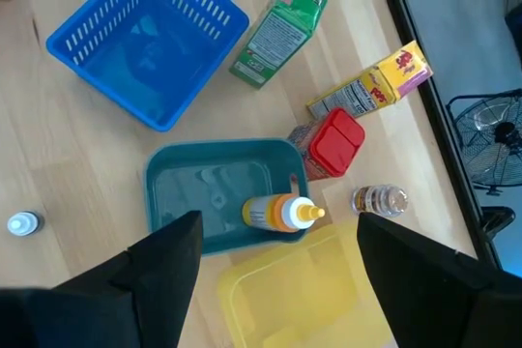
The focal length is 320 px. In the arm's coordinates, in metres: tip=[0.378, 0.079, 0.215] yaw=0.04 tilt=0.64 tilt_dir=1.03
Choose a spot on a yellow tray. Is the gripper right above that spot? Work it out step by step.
Yellow tray: at (296, 289)
Spot straight below the gripper: (179, 224)
Error right in the picture ≈ 0.138 m
Error up in the picture ≈ -0.075 m
Picture right, in the arm's axes = (cos(yaw), sin(yaw)) = (cos(0.04), sin(0.04)) = (0.999, 0.040)
Picture up, in the arm's axes = (-sin(yaw), cos(yaw)) = (-0.040, 0.999)
Move = error right × picture right + error up × picture up = 0.138 × (0.999, 0.040) + (-0.075) × (-0.040, 0.999) = (0.141, -0.069) m
Target = tip + move = (0.378, 0.079) + (0.141, -0.069) = (0.519, 0.010) m
Distance to move = √(0.141² + (-0.069)²) = 0.157 m
Lined up (within 0.02 m)? 0.157 ≥ 0.02, so no
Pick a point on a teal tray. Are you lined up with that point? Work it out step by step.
Teal tray: at (197, 193)
Spot straight below the gripper: (179, 224)
Error right in the picture ≈ 0.017 m
Error up in the picture ≈ 0.032 m
Picture right, in the arm's axes = (cos(yaw), sin(yaw)) = (cos(0.04), sin(0.04)) = (0.999, 0.040)
Picture up, in the arm's axes = (-sin(yaw), cos(yaw)) = (-0.040, 0.999)
Move = error right × picture right + error up × picture up = 0.017 × (0.999, 0.040) + 0.032 × (-0.040, 0.999) = (0.016, 0.033) m
Target = tip + move = (0.378, 0.079) + (0.016, 0.033) = (0.394, 0.112) m
Distance to move = √(0.016² + 0.033²) = 0.037 m
Lined up (within 0.02 m)? 0.037 ≥ 0.02, so no
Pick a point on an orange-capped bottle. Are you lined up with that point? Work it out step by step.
Orange-capped bottle: at (279, 213)
Spot straight below the gripper: (179, 224)
Error right in the picture ≈ 0.073 m
Error up in the picture ≈ 0.010 m
Picture right, in the arm's axes = (cos(yaw), sin(yaw)) = (cos(0.04), sin(0.04)) = (0.999, 0.040)
Picture up, in the arm's axes = (-sin(yaw), cos(yaw)) = (-0.040, 0.999)
Move = error right × picture right + error up × picture up = 0.073 × (0.999, 0.040) + 0.010 × (-0.040, 0.999) = (0.073, 0.013) m
Target = tip + move = (0.378, 0.079) + (0.073, 0.013) = (0.451, 0.092) m
Distance to move = √(0.073² + 0.013²) = 0.074 m
Lined up (within 0.02 m)? 0.074 ≥ 0.02, so no
